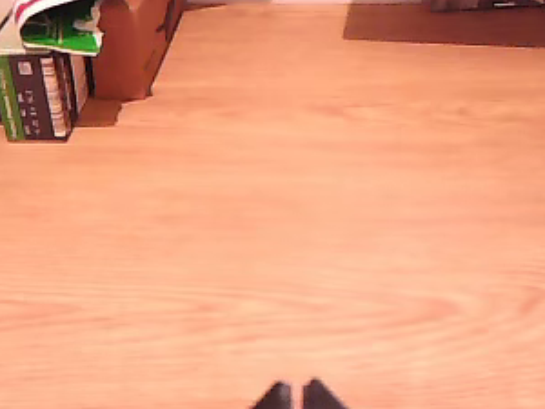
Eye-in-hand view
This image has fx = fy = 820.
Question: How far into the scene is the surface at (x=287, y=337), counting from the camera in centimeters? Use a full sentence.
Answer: The camera is separated from the surface at (x=287, y=337) by 30.8 cm.

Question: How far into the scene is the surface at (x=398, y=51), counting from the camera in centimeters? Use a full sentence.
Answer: The camera is separated from the surface at (x=398, y=51) by 52.5 cm.

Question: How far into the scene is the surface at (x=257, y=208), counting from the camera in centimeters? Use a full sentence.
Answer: The camera is separated from the surface at (x=257, y=208) by 38.0 cm.

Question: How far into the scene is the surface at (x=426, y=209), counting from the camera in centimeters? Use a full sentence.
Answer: The camera is separated from the surface at (x=426, y=209) by 37.7 cm.

